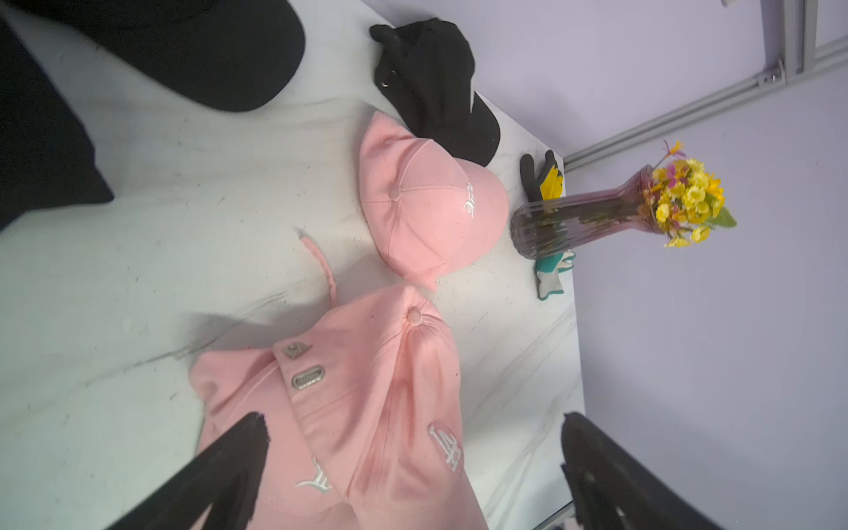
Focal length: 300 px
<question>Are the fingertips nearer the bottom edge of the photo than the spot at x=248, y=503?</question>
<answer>No.</answer>
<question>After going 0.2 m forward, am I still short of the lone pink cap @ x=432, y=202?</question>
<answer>Yes.</answer>
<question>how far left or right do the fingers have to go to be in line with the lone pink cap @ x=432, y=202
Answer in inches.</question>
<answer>Right: 0.7 in.</answer>
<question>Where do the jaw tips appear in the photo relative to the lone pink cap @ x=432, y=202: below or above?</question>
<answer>Below.</answer>
